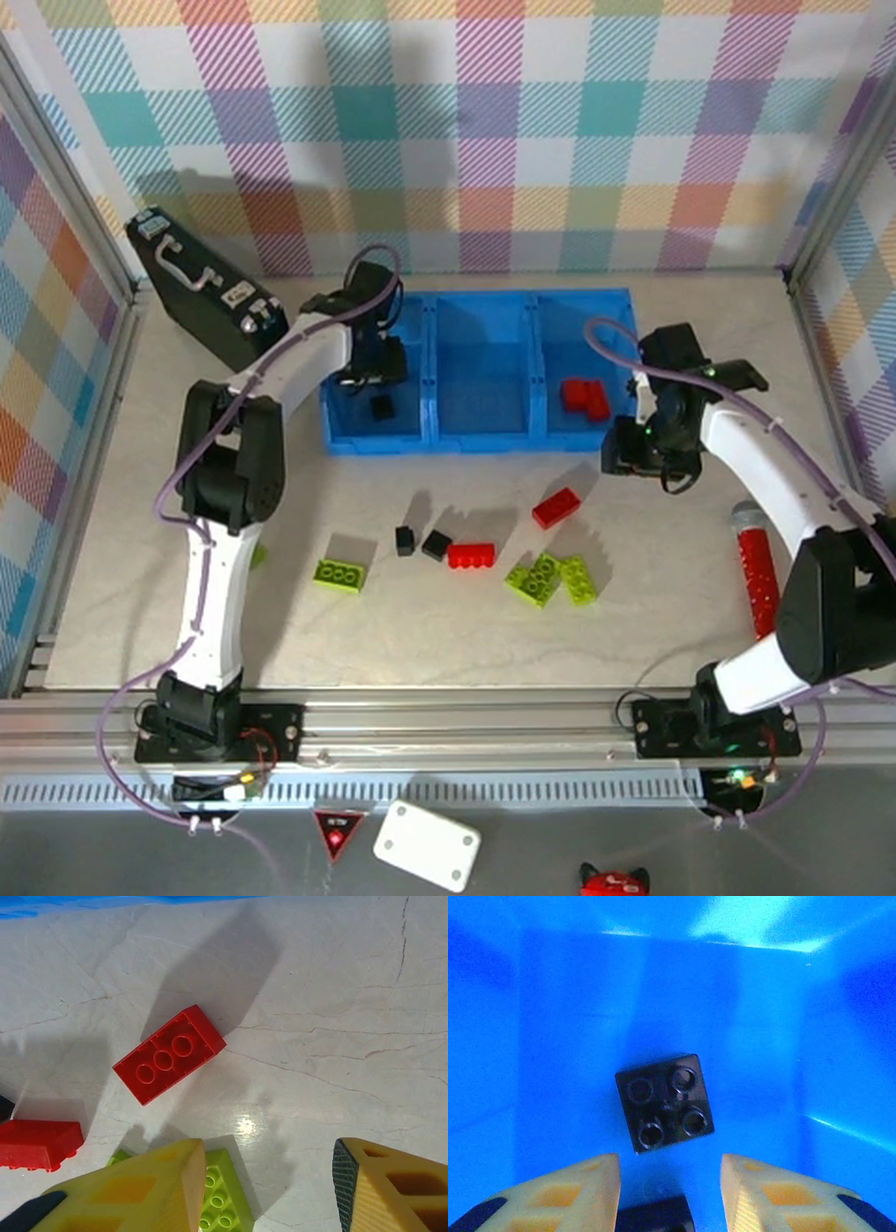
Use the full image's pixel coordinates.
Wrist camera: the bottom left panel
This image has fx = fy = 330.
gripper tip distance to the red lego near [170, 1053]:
11.9cm
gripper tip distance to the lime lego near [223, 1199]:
14.8cm
